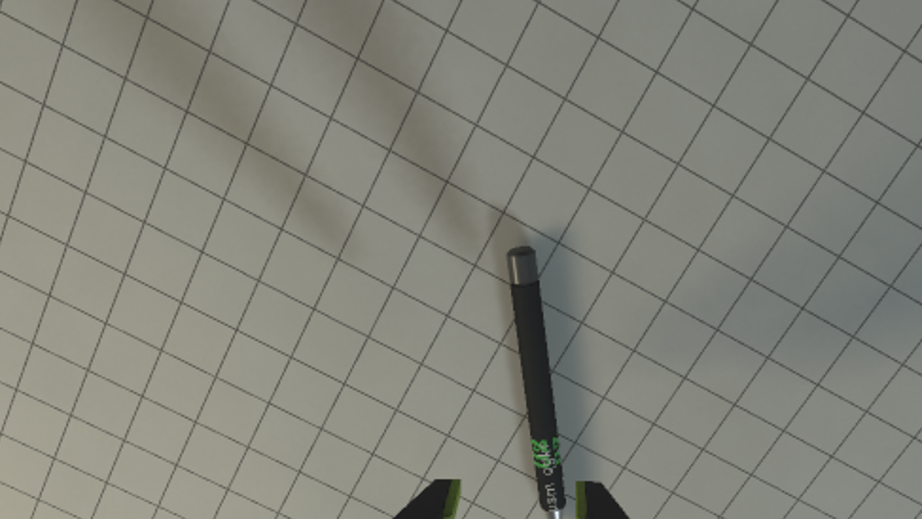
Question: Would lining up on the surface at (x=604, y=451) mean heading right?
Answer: yes

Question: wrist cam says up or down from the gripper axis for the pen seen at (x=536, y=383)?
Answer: up

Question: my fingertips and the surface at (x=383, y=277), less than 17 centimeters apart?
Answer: yes

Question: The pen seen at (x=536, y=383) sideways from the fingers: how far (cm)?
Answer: right by 0.4 centimeters

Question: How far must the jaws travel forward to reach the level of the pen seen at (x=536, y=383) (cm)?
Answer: 2.8 centimeters

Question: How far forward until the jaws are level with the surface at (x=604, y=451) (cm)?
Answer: 3.5 centimeters

